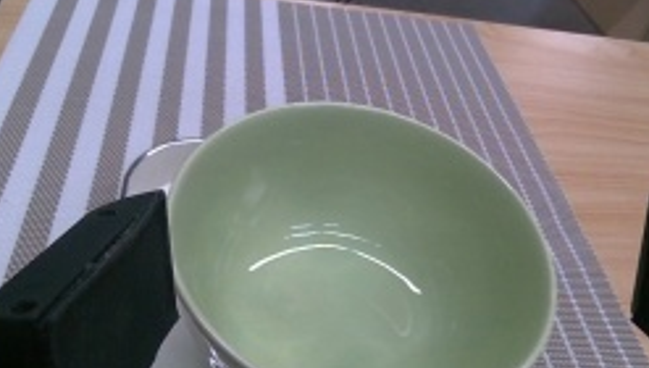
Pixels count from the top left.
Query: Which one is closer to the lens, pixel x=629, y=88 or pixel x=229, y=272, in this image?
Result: pixel x=229, y=272
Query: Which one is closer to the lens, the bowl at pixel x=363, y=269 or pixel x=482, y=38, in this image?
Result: bowl at pixel x=363, y=269
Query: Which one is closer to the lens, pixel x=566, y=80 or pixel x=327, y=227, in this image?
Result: pixel x=327, y=227
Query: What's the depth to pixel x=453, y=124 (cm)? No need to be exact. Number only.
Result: 34
